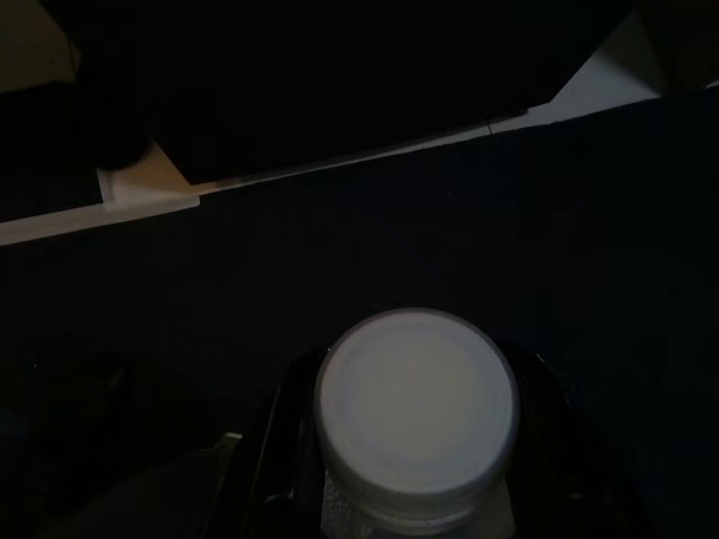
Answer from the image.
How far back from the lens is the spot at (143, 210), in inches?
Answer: 26.0
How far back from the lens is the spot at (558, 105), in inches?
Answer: 28.3
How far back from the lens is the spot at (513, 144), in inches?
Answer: 27.6
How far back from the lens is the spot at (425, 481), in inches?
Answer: 2.7
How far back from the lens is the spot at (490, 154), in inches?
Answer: 27.4
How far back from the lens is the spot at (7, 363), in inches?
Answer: 24.3
